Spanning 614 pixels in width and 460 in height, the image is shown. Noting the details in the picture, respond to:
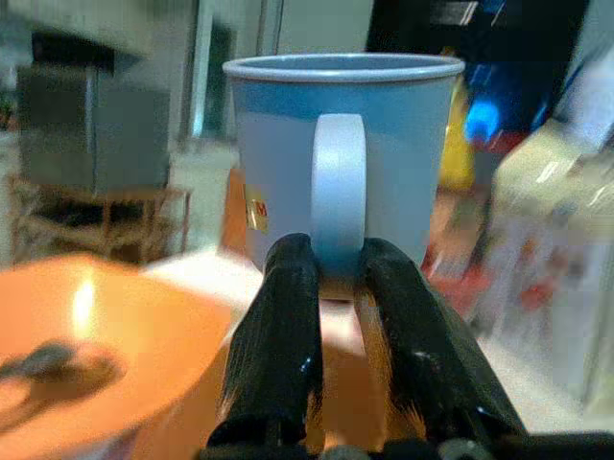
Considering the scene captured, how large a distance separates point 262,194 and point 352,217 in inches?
2.13

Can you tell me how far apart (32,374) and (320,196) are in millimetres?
212

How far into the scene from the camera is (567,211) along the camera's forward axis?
0.31 m

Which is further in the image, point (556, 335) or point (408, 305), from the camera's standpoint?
point (556, 335)

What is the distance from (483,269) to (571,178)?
0.352 feet

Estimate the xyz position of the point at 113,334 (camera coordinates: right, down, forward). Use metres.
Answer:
(-0.128, 0.071, 0.253)

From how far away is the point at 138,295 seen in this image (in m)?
0.28

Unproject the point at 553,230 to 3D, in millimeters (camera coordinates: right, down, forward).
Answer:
(205, 3, 322)

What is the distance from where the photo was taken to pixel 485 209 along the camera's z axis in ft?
1.29

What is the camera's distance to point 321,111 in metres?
0.11

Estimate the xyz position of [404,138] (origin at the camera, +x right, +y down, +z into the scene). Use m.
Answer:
(0.028, -0.026, 0.114)

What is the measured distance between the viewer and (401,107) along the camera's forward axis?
10.8 cm

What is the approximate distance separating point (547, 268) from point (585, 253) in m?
0.04

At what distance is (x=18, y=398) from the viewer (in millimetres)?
204

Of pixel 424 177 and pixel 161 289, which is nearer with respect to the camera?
pixel 424 177

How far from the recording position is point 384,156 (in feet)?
0.37

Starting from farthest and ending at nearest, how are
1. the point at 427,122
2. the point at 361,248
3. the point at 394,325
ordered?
the point at 427,122
the point at 361,248
the point at 394,325

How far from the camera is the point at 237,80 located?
122mm

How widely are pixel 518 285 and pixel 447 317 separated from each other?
34.1cm

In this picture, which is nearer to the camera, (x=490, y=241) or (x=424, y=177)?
(x=424, y=177)

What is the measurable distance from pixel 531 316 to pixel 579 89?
13.31 inches

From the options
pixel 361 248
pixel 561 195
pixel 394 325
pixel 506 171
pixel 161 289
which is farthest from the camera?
pixel 506 171

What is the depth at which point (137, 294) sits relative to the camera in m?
0.28
